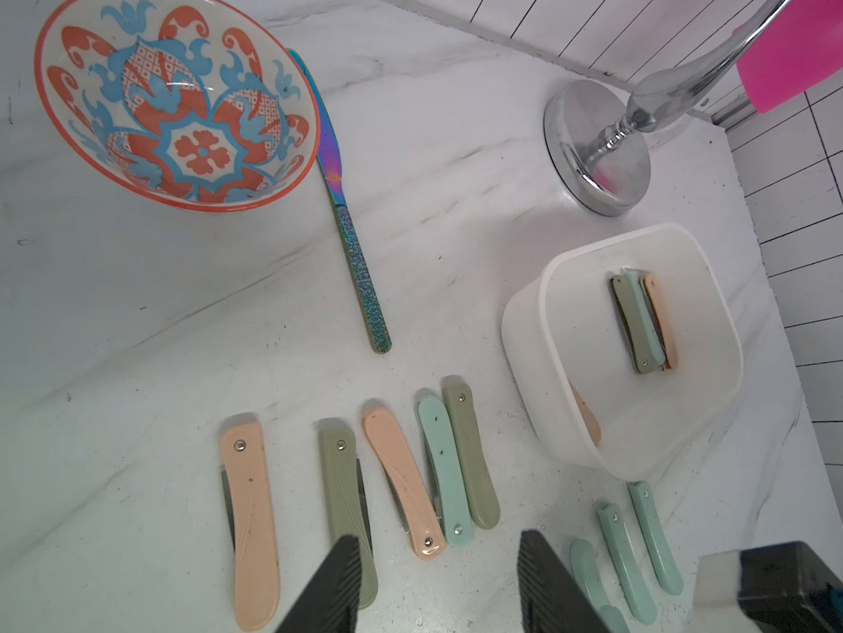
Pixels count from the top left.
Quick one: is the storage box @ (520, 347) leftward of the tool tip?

No

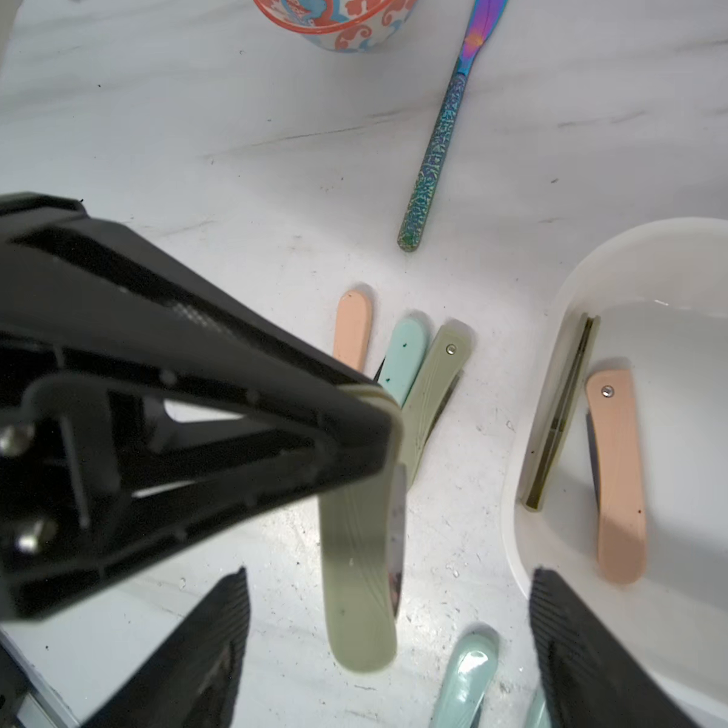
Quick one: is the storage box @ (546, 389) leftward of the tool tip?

No

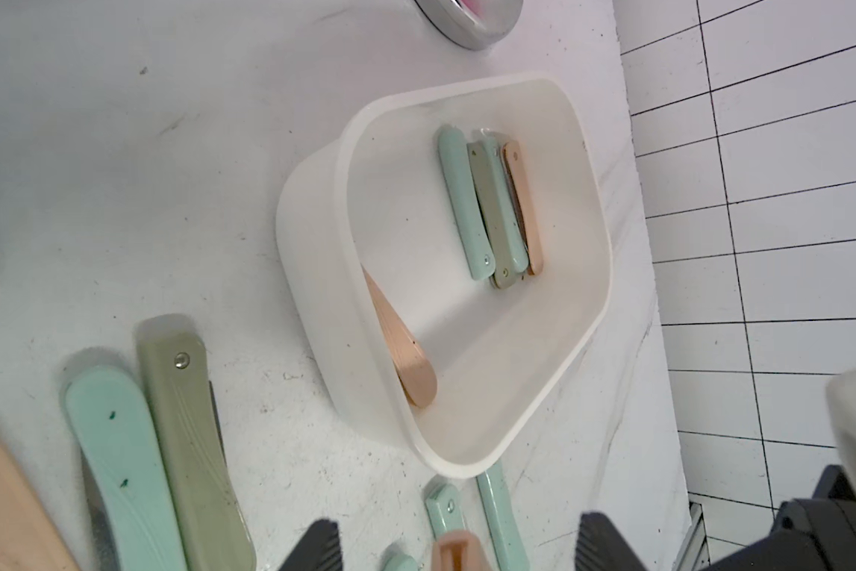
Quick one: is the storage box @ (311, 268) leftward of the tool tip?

Yes

